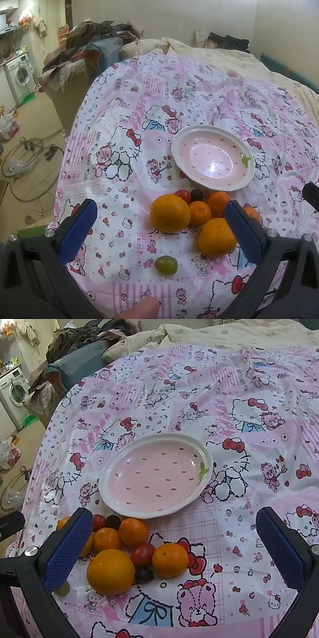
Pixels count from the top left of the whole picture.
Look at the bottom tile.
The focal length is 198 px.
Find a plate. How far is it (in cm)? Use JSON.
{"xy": [119, 502], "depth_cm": 29.8}
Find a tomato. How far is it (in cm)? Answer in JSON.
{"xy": [143, 554], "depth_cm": 22.5}
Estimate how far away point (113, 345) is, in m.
0.85
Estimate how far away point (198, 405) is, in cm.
47.4
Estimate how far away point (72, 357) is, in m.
0.57
